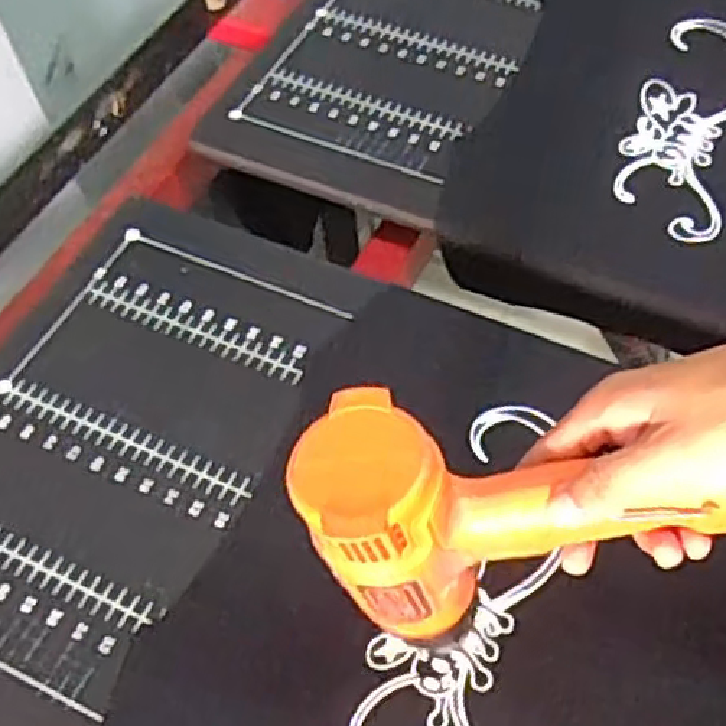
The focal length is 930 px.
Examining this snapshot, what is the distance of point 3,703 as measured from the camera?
56.7 centimetres

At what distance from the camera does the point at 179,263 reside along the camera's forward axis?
2.473ft

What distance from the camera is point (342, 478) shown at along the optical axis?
37.3 cm

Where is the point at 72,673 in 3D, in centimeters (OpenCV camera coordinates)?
(-17.4, 18.7, 57.6)

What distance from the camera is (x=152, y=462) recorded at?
0.653 m

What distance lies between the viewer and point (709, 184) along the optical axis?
772 mm

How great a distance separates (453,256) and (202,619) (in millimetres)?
379

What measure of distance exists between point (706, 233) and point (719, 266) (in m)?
0.031

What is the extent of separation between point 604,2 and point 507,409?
488 mm

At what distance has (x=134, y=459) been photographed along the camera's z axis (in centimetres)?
65.5

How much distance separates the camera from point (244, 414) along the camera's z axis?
0.673 metres

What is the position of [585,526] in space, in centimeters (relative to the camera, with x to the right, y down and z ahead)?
(9.1, 6.7, 37.3)

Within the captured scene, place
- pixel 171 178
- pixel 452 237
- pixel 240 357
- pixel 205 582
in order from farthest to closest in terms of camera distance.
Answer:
pixel 171 178 > pixel 452 237 > pixel 240 357 > pixel 205 582

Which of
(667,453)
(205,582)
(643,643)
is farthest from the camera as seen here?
(205,582)

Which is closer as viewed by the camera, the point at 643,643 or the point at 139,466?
the point at 643,643

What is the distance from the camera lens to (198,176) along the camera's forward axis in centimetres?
92.6

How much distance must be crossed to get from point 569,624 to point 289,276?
34.6 cm

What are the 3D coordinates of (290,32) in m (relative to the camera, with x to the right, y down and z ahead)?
(-0.071, -0.330, 0.928)

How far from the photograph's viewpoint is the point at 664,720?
1.731ft

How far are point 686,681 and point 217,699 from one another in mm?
278

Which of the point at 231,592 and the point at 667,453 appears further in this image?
the point at 231,592

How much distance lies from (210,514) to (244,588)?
5.7 cm

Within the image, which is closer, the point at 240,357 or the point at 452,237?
the point at 240,357
